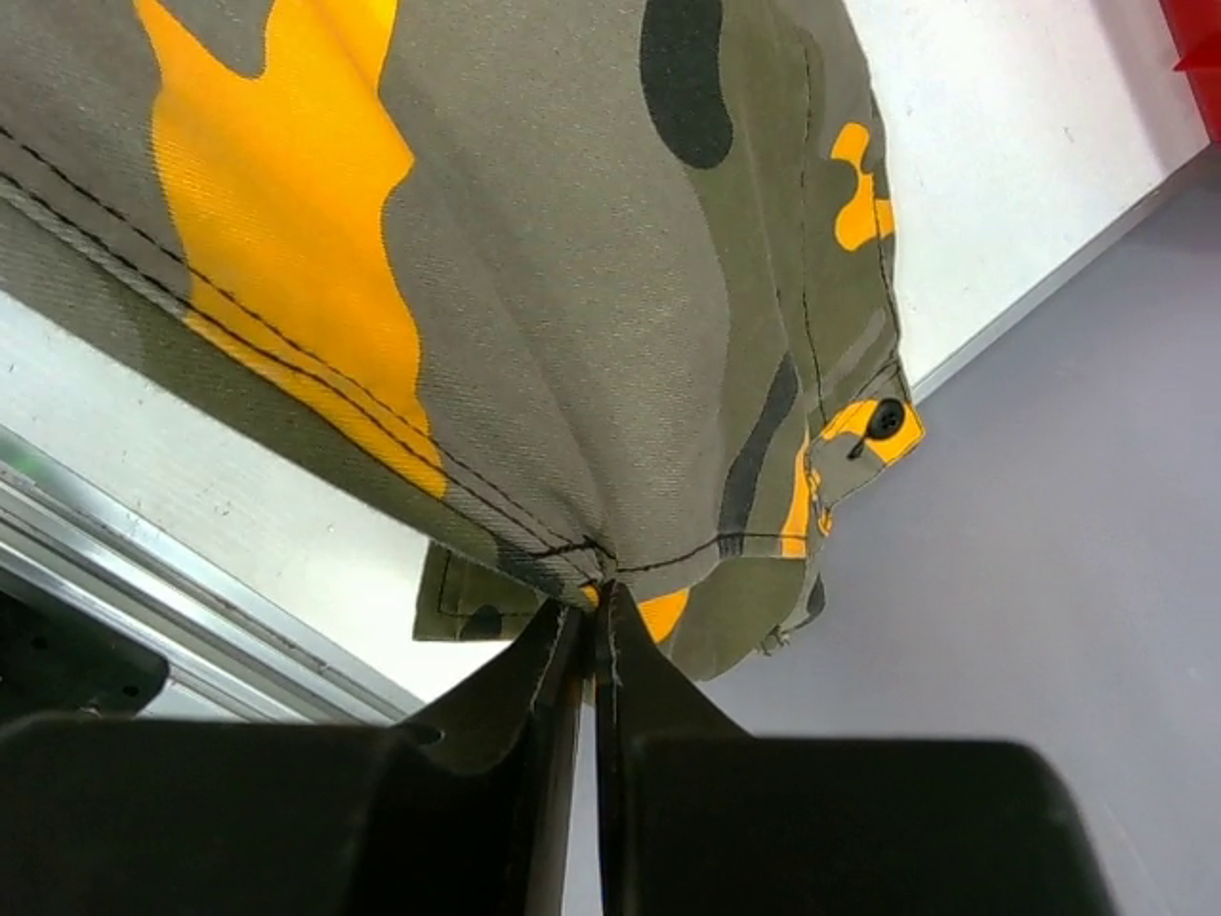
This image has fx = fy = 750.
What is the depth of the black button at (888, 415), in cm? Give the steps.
Actual size ≈ 2.0 cm
Endpoints: (877, 440), (897, 399)
Size in the image = sqrt((897 - 877)^2 + (440 - 399)^2) = 46 px
Depth = focal length * actual size / size in the image = 750 * 2.0 / 46 = 32.6 cm
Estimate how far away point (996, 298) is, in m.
0.33
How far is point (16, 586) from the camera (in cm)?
30.2
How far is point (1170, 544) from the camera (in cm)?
25.8
